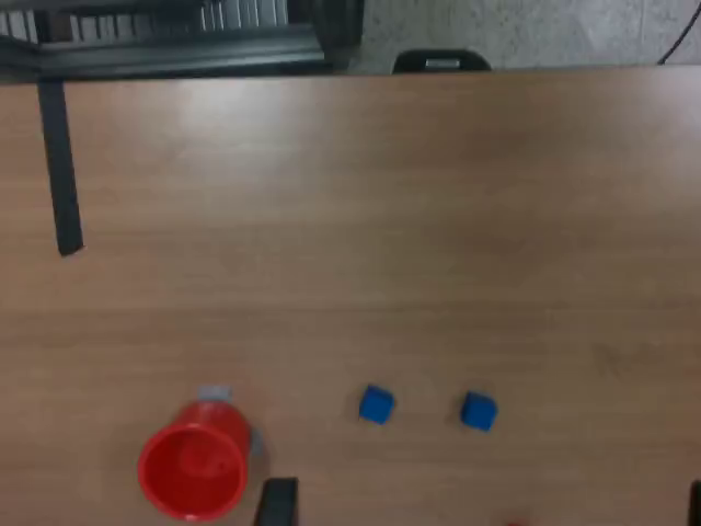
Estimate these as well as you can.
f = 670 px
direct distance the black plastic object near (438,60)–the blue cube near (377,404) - 50.2 centimetres
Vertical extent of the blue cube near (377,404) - 2.7 centimetres
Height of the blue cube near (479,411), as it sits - 2.7 centimetres
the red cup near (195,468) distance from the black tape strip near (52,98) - 37.2 centimetres
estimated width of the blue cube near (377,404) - 2.9 centimetres
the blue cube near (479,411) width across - 3.2 centimetres
